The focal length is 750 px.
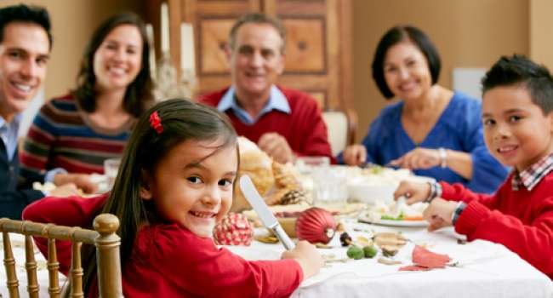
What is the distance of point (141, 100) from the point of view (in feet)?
9.07

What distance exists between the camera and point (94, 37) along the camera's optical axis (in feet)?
9.07

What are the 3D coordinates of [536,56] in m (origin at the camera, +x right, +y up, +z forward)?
(1.44, 0.51, 4.18)

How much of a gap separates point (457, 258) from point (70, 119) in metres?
1.74

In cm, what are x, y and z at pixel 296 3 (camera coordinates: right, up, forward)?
(11, 83, 433)

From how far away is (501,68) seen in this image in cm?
165

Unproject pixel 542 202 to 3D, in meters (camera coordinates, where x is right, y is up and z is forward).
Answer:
(0.52, -0.10, 1.48)

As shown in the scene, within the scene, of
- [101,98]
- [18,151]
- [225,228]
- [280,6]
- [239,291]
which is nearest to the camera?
[239,291]

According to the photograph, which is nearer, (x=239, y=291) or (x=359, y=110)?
(x=239, y=291)

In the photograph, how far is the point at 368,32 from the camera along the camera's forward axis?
4.85 m

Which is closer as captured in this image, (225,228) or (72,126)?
(225,228)

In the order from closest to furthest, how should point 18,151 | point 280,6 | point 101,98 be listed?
point 18,151, point 101,98, point 280,6

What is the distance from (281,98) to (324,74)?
137 cm

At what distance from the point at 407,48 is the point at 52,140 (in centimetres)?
135

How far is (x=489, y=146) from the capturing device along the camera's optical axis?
169 centimetres

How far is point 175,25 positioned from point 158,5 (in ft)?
1.23

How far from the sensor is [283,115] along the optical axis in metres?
3.02

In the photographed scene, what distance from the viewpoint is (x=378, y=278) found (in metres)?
1.14

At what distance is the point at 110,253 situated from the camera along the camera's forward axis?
88 cm

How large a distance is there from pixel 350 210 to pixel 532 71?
520 mm

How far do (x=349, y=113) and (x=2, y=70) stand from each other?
6.92 feet

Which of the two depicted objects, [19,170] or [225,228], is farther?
[19,170]

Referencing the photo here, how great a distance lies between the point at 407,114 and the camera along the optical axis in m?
2.96
